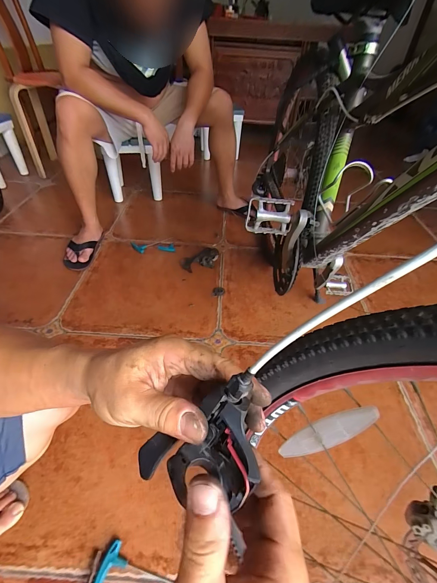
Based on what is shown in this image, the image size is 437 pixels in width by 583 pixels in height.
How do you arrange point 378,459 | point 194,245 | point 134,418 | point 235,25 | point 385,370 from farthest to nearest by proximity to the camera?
1. point 235,25
2. point 194,245
3. point 378,459
4. point 385,370
5. point 134,418

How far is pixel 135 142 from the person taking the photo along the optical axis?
1.195 metres

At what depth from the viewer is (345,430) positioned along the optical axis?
28.4cm

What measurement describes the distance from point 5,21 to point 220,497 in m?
2.089

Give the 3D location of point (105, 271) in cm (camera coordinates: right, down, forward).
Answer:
(-40.4, -7.3, 101.2)

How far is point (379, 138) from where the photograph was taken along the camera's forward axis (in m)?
0.812

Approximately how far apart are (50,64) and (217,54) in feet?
3.395

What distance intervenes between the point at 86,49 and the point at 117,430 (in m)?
0.992

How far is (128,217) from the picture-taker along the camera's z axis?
1.312 meters

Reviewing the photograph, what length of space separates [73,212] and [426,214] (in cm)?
177.2

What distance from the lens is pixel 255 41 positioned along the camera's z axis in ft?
6.095

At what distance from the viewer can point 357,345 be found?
0.238 meters

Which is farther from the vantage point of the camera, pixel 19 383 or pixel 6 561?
pixel 6 561

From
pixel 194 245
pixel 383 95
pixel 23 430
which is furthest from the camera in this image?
pixel 194 245

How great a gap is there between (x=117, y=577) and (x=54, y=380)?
46.0 cm

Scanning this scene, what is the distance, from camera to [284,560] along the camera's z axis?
0.145 metres

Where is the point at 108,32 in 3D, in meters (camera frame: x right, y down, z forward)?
(-0.289, -0.682, 0.746)

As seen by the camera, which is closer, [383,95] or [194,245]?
[383,95]

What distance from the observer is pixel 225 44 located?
1853 mm

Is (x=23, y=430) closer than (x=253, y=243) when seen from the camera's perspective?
Yes

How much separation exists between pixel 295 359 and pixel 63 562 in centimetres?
55.4

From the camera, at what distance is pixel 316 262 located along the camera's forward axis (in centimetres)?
64.7

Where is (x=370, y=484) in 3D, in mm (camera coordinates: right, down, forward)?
(311, 395, 579)
